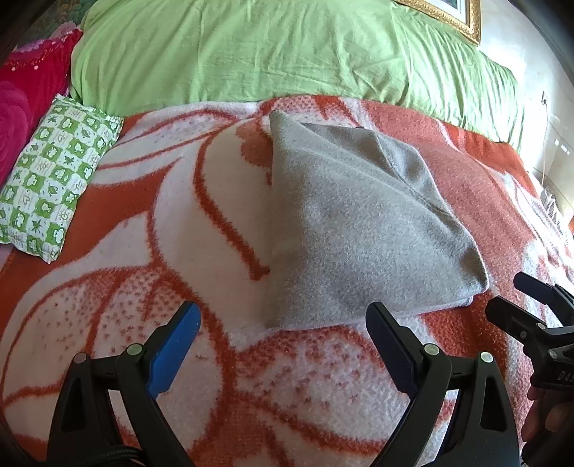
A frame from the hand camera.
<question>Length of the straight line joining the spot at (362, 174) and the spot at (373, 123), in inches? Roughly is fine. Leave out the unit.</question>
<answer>10</answer>
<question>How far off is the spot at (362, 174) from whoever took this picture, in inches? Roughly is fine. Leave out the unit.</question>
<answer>9</answer>
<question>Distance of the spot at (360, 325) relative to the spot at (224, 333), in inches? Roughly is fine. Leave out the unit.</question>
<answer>5</answer>
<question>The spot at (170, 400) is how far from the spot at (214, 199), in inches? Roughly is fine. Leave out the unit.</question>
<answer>9</answer>
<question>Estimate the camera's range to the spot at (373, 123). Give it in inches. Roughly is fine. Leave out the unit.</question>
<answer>15</answer>
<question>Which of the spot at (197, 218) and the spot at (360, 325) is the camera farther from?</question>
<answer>spot at (197, 218)</answer>
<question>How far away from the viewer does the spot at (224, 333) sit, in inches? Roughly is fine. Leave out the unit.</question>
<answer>7</answer>
